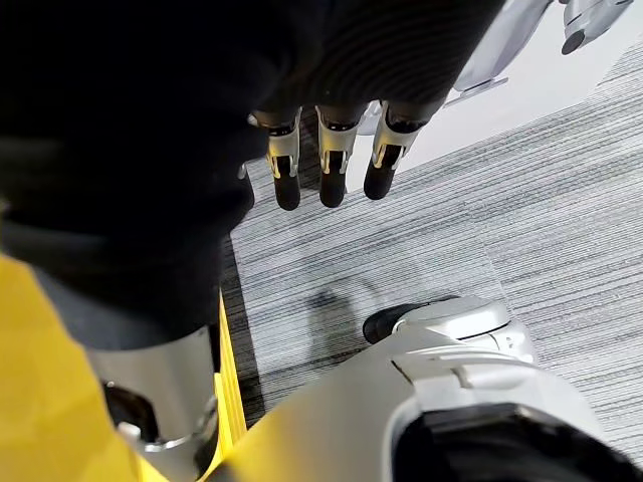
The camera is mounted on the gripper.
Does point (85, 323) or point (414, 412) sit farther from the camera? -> point (414, 412)
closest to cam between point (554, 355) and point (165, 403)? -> point (165, 403)
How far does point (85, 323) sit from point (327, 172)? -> 13 cm
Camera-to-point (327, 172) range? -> 16 cm
